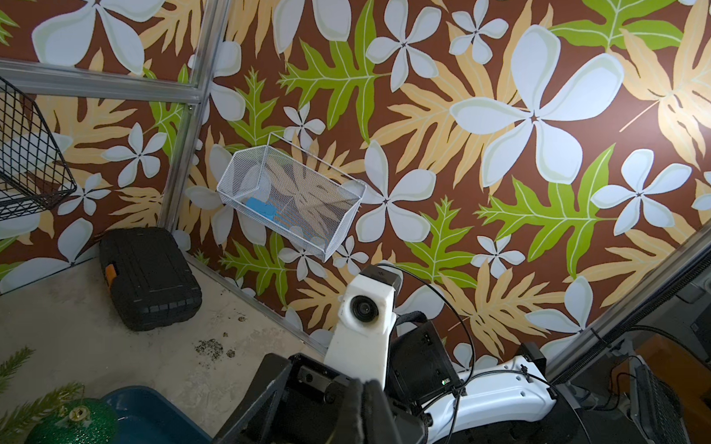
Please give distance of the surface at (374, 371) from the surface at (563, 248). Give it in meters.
about 0.560 m
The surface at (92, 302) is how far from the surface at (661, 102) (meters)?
about 1.104 m
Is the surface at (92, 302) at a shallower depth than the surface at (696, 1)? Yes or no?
no
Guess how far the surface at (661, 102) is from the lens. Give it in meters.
about 0.475 m
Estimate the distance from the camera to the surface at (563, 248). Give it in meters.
about 0.582 m
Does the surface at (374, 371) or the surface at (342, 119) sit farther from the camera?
the surface at (342, 119)
